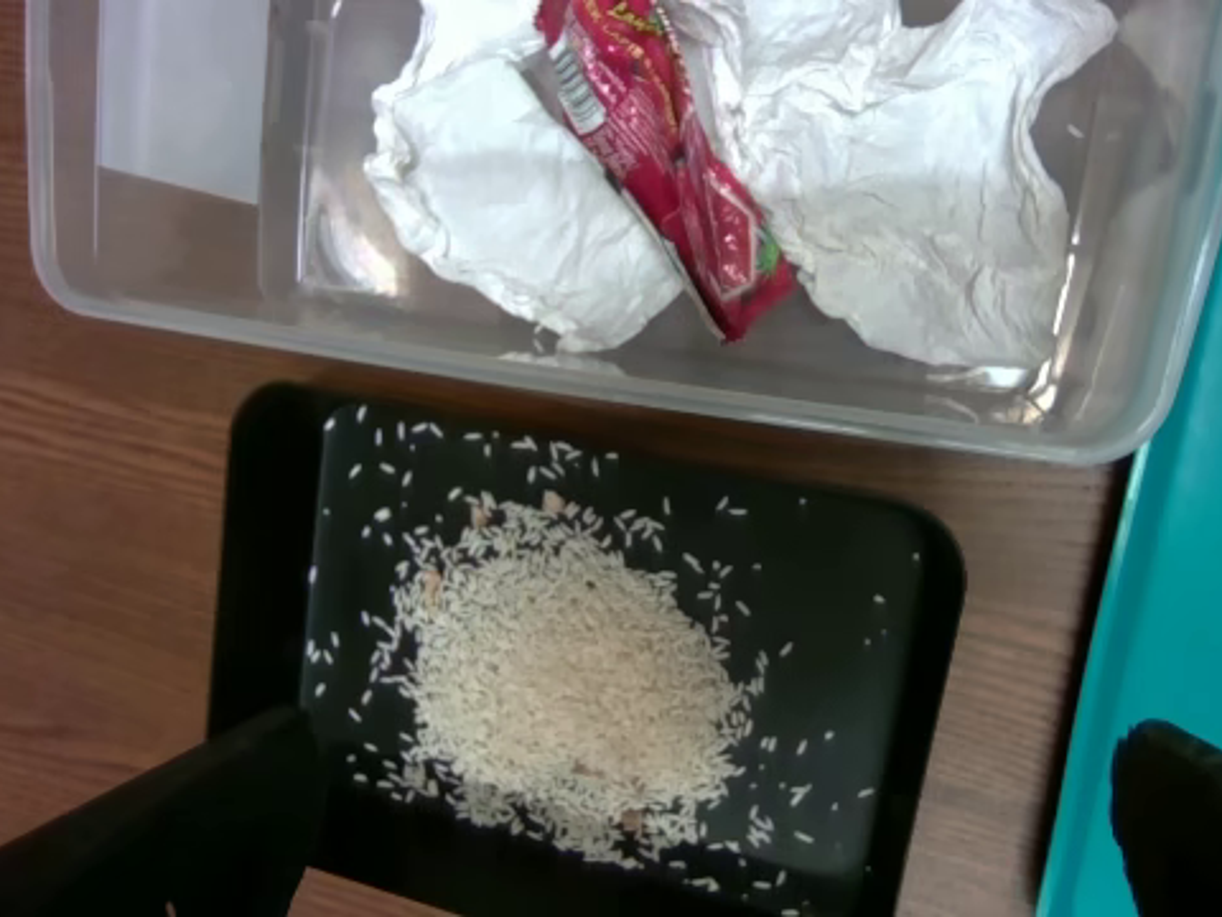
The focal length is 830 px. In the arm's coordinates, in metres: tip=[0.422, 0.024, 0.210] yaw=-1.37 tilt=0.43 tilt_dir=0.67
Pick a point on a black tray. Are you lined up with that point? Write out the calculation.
Black tray: at (841, 548)
Going straight down, the gripper lands at: (835, 510)
Gap right in the picture ~ 0.003 m
Gap up in the picture ~ -0.015 m
Picture right, in the arm's axes = (cos(yaw), sin(yaw)) = (cos(-1.37), sin(-1.37)) = (0.199, -0.980)
Picture up, in the arm's axes = (-sin(yaw), cos(yaw)) = (0.980, 0.199)
Move = gap right * picture right + gap up * picture up = 0.003 * (0.199, -0.980) + (-0.015) * (0.980, 0.199) = (-0.014, -0.006) m
Goal = tip + move = (0.422, 0.024) + (-0.014, -0.006) = (0.408, 0.018) m
Length of the move = sqrt((-0.014)**2 + (-0.006)**2) = 0.015 m
Lined up (within 0.02 m)? 0.015 < 0.02, so yes
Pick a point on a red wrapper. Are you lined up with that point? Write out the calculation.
Red wrapper: at (614, 59)
Going straight down, the gripper lands at: (835, 510)
Gap right in the picture ~ -0.072 m
Gap up in the picture ~ 0.149 m
Picture right, in the arm's axes = (cos(yaw), sin(yaw)) = (cos(-1.37), sin(-1.37)) = (0.199, -0.980)
Picture up, in the arm's axes = (-sin(yaw), cos(yaw)) = (0.980, 0.199)
Move = gap right * picture right + gap up * picture up = -0.072 * (0.199, -0.980) + 0.149 * (0.980, 0.199) = (0.132, 0.100) m
Goal = tip + move = (0.422, 0.024) + (0.132, 0.100) = (0.554, 0.124) m
Length of the move = sqrt(0.132**2 + 0.100**2) = 0.166 m
Lined up (within 0.02 m)? 0.166 >= 0.02, so no
